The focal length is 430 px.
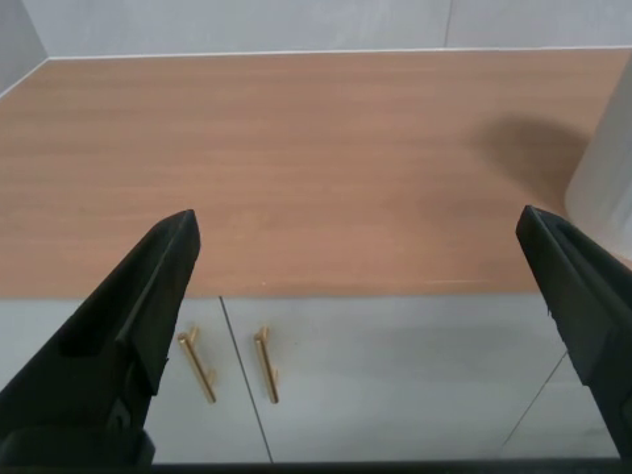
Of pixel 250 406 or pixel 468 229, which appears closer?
pixel 468 229

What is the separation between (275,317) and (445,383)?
0.29m

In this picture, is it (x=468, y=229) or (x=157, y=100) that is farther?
(x=157, y=100)

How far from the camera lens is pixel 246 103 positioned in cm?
70.2

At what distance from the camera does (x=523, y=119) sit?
0.64m

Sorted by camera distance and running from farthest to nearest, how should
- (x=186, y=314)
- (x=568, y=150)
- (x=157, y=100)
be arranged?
(x=157, y=100), (x=568, y=150), (x=186, y=314)

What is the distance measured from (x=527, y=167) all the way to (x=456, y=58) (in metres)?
0.38

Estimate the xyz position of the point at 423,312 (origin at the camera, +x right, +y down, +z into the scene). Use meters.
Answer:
(0.112, 0.078, 0.441)

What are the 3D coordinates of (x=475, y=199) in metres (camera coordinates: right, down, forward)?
(0.191, -0.045, 0.505)

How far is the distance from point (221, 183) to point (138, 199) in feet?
0.33

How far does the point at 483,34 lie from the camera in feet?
2.74

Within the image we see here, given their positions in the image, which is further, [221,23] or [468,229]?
[221,23]

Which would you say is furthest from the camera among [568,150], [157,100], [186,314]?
[157,100]

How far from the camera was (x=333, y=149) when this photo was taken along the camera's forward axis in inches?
23.26

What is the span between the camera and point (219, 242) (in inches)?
18.23

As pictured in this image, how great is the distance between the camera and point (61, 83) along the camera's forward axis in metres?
0.78

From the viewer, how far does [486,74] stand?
767mm

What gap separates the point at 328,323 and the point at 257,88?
46.3 cm

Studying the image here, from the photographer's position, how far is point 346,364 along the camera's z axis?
53.7cm

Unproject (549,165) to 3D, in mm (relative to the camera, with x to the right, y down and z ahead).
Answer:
(307, -94, 550)

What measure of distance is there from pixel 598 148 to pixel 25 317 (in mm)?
603

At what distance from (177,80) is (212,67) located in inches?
3.12

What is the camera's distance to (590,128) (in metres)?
0.62
